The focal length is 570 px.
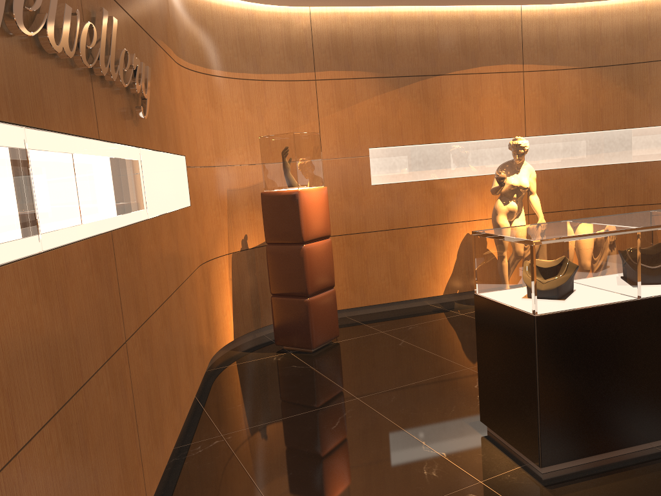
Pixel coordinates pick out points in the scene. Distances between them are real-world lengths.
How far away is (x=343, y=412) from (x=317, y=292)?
156 cm

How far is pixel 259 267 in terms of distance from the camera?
19.2ft

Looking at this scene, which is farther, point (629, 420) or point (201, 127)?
point (201, 127)

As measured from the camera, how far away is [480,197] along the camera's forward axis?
667 cm

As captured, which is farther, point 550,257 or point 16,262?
point 550,257

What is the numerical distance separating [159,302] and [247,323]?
95.9 inches

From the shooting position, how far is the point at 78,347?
6.80 ft

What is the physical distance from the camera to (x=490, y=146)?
6.64m

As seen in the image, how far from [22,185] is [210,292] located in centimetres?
338

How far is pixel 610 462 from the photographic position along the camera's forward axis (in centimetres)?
302

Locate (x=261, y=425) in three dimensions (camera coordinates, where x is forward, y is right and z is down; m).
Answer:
(3.82, -0.46, 1.18)

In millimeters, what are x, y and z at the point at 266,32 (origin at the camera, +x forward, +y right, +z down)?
(5767, -647, -2169)

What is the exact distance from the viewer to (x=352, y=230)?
20.7 ft

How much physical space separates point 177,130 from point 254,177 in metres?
1.46

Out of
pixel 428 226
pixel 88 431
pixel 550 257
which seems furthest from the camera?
pixel 428 226

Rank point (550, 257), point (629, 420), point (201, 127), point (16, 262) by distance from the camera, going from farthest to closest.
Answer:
point (201, 127) > point (629, 420) > point (550, 257) > point (16, 262)

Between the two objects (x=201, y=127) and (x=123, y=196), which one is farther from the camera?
(x=201, y=127)

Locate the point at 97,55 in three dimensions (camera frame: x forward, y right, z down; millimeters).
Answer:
(2428, -990, -817)

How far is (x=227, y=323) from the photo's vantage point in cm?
542

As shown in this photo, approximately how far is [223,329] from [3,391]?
12.6 ft

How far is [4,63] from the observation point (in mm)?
1703

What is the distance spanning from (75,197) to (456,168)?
505cm

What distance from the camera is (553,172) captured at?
6.86 metres
